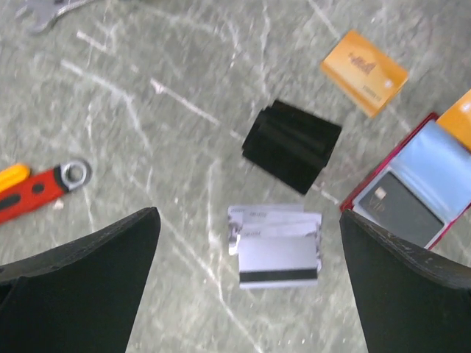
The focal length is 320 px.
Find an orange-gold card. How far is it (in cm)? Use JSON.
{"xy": [363, 71], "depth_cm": 36.8}
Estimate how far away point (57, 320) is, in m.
0.077
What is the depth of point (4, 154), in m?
0.368
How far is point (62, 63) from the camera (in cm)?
38.0
